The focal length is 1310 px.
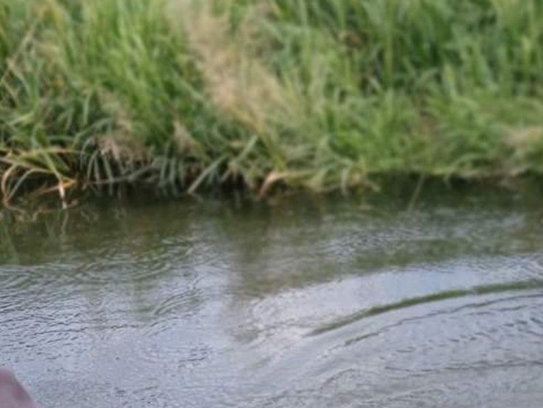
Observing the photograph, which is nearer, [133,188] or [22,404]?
[22,404]

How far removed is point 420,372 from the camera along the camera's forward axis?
565 centimetres

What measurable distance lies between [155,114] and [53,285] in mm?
1836

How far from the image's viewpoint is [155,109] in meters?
8.32

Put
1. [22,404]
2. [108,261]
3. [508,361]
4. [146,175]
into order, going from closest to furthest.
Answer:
[22,404] → [508,361] → [108,261] → [146,175]

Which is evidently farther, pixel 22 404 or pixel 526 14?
pixel 526 14

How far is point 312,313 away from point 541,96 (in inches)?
123

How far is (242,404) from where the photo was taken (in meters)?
5.38

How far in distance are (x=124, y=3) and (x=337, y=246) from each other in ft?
7.90

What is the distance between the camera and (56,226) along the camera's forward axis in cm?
778

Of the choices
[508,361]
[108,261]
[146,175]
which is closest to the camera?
[508,361]

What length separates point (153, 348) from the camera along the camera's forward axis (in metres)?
5.98

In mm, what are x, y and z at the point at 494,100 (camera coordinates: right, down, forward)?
(1460, -674, 8667)

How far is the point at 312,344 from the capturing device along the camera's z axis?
596 cm

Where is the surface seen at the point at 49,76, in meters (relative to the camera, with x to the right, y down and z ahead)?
(-1.40, -0.80, 8.37)

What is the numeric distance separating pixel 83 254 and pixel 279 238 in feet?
3.67

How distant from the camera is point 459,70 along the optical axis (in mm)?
8859

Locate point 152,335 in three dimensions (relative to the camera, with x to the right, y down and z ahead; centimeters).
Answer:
(-56, 62, 612)

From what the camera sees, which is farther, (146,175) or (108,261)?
(146,175)

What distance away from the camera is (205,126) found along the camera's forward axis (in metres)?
8.37

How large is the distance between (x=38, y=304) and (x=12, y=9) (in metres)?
2.67

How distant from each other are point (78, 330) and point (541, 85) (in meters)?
4.02

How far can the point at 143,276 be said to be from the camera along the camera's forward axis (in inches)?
274
